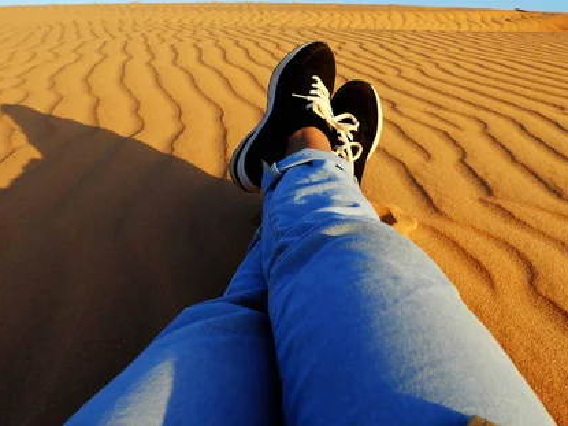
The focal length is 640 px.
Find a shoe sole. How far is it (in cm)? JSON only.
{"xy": [259, 126], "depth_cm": 111.4}
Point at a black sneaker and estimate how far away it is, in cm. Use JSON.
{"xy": [288, 111], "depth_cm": 113.5}
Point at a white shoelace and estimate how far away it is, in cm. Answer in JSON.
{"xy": [334, 121], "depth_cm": 112.8}
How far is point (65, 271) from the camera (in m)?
0.891
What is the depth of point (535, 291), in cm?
85.4
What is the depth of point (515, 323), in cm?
80.3
